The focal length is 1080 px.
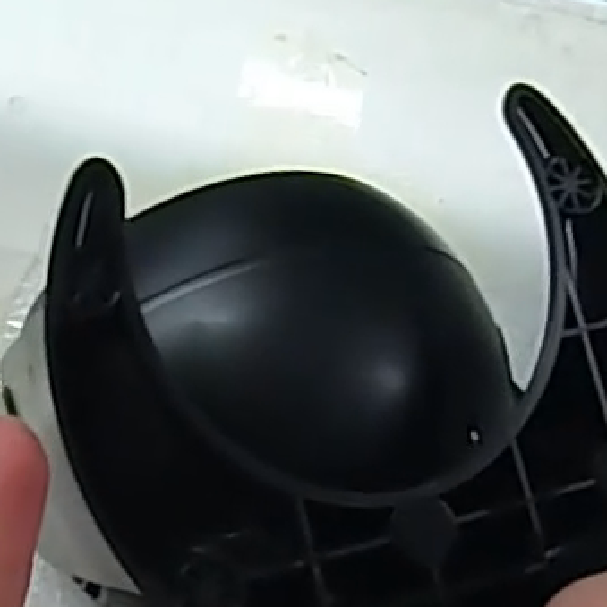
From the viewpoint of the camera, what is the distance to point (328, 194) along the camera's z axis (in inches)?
10.40

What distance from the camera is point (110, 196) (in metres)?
0.187

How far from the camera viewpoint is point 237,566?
0.185m

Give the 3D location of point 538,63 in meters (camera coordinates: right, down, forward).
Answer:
(0.088, -0.092, 0.430)

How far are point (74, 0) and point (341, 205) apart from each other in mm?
195

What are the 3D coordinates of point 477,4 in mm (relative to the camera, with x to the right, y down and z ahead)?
(68, -119, 441)

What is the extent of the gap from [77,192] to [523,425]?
0.091m

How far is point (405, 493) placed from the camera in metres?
0.198

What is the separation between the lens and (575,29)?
1.441ft

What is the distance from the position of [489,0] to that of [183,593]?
0.325 metres

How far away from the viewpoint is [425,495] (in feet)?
0.652

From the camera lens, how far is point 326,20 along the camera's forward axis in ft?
1.389

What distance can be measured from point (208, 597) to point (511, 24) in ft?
1.034

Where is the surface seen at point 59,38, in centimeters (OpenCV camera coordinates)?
(-9.1, -10.0, 39.3)

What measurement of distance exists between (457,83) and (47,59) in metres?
0.154

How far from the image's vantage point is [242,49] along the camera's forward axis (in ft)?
1.342

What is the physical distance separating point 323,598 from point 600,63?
302mm

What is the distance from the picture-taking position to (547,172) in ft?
0.711
